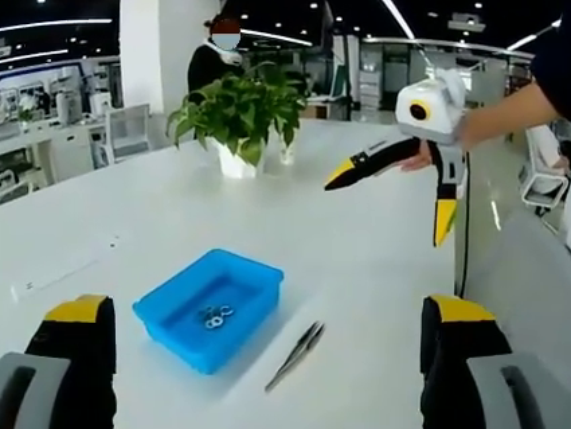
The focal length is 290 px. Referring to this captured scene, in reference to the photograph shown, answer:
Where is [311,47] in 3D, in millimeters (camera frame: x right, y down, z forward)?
(534, -3127, 4700)

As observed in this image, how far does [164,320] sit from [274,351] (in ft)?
0.50

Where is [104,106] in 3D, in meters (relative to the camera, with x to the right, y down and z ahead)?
(-2.255, -1.271, 2.810)

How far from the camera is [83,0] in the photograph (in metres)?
2.54

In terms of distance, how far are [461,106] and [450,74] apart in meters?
0.04

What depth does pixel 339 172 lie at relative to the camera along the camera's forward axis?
0.35m

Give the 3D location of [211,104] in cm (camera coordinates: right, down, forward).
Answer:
(-20.1, -29.8, 71.2)

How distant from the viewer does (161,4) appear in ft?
7.82

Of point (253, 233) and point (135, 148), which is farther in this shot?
point (135, 148)

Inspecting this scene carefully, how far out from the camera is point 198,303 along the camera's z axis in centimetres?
38.1

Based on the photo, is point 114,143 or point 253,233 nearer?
point 253,233

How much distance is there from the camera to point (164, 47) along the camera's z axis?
104.39 inches

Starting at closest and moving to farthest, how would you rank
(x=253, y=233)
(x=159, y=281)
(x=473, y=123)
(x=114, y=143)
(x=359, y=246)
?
(x=473, y=123) < (x=159, y=281) < (x=359, y=246) < (x=253, y=233) < (x=114, y=143)

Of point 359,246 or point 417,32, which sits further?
point 417,32

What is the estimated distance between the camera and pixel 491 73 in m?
3.86

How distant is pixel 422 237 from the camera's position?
1.731ft

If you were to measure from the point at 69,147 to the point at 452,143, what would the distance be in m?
2.79

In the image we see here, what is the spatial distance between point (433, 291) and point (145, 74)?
142.11 inches

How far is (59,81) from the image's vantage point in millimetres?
3900

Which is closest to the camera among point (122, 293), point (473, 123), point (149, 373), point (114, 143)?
point (149, 373)

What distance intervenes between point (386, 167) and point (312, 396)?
0.28m

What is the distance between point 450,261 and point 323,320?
0.876 feet

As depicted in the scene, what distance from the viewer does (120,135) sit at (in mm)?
2268
